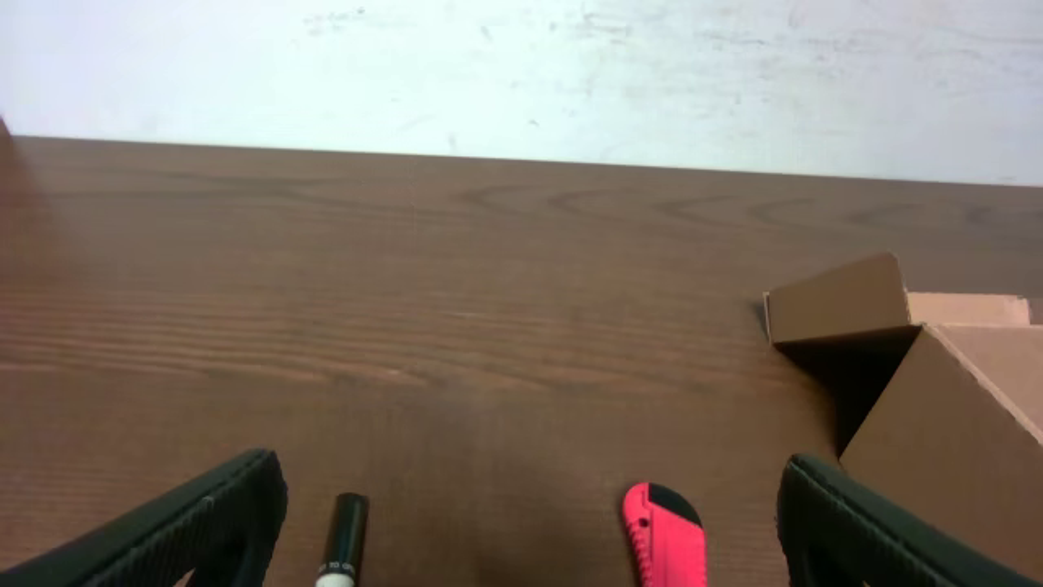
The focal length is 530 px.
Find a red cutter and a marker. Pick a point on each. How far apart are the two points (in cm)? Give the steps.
Red cutter: at (660, 519), depth ≈ 24.4 cm
Marker: at (346, 540), depth ≈ 23.0 cm
Offset across the image ≈ 14.1 cm
Depth offset = 24.4 − 23.0 = 1.4 cm
Straight-line distance = √(offset across the image² + depth offset²) = √(14.1² + 1.4²) = 14.2 cm
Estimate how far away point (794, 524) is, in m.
0.090
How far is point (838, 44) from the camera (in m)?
0.509
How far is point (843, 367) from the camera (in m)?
0.356
